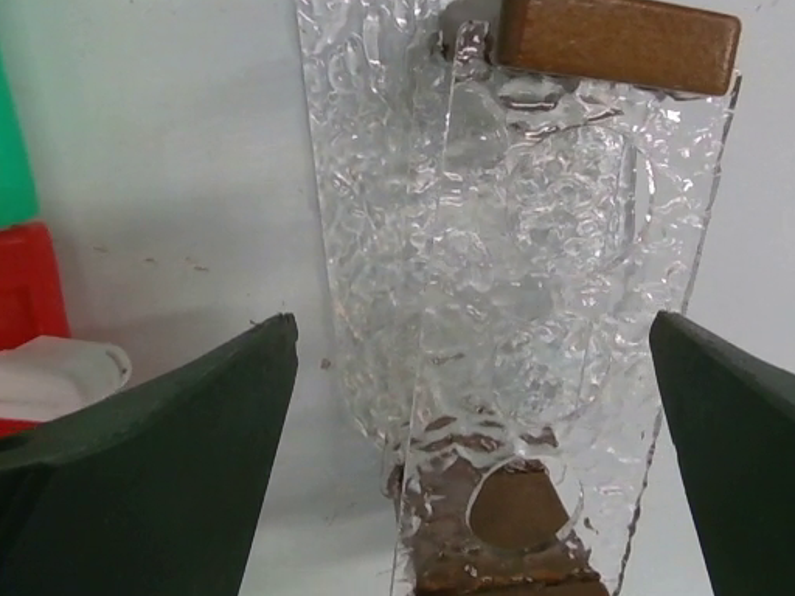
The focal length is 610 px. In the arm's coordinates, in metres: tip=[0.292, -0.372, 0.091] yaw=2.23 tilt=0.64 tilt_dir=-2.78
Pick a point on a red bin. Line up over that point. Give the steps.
Red bin: pixel (6, 286)
Spot straight below the gripper: (429, 228)
Offset right in the image ≈ -0.119 m
Offset up in the image ≈ 0.001 m
Image right, in the arm's axes = (cos(yaw), sin(yaw)) = (cos(2.23), sin(2.23)) = (-0.612, 0.790)
Image up, in the arm's axes = (-sin(yaw), cos(yaw)) = (-0.790, -0.612)
Move = offset right × image right + offset up × image up = -0.119 × (-0.612, 0.790) + 0.001 × (-0.790, -0.612) = (0.072, -0.095) m
Goal = tip + move = (0.292, -0.372) + (0.072, -0.095) = (0.364, -0.467) m
Length of the move = √(0.072² + (-0.095)²) = 0.119 m
Lined up to begin with (within 0.02 m)? 0.119 ≥ 0.02, so no
